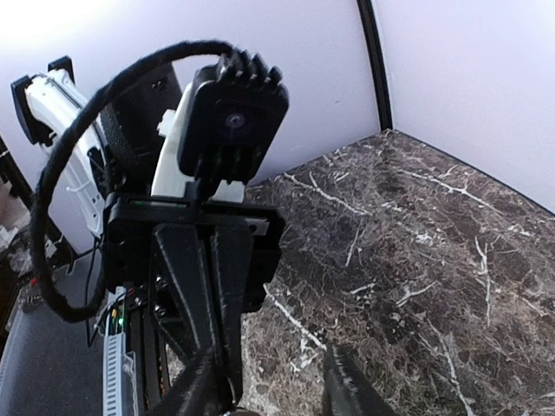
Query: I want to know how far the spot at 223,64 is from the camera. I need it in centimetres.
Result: That's 9.4 centimetres.
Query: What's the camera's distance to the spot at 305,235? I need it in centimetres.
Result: Roughly 54.8 centimetres.
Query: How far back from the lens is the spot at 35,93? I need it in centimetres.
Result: It's 27.5 centimetres away.
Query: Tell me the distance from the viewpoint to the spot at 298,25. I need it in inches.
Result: It's roughly 25.5 inches from the lens.
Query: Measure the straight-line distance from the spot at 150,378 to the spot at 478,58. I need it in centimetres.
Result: Roughly 81.5 centimetres.
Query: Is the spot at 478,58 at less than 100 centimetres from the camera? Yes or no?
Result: Yes
